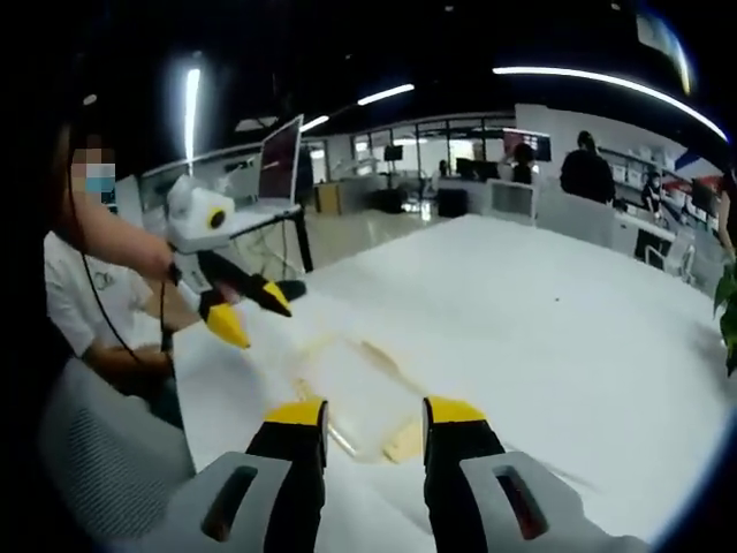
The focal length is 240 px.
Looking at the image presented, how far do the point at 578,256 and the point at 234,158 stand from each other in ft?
18.07

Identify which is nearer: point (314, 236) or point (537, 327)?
point (537, 327)

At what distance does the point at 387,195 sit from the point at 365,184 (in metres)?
0.50

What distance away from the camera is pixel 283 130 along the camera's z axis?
574 millimetres

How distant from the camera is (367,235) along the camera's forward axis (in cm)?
338.1

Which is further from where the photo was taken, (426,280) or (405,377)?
(426,280)

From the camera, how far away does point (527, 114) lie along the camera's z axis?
10.716ft

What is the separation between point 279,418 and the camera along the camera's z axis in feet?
0.27

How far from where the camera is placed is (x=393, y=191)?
14.986 feet

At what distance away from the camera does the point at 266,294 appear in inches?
10.53

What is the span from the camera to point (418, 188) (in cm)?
471.7

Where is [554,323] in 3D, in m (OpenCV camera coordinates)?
(0.304, 0.066, 0.320)

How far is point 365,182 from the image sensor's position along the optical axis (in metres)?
4.64

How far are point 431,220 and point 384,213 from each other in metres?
1.07

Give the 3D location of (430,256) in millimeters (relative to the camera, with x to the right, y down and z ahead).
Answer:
(149, -70, 609)

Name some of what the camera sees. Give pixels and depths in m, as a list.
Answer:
- container (346, 387): 0.267 m

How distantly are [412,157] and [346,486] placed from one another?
18.209 feet

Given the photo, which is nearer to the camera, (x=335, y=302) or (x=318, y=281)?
(x=335, y=302)
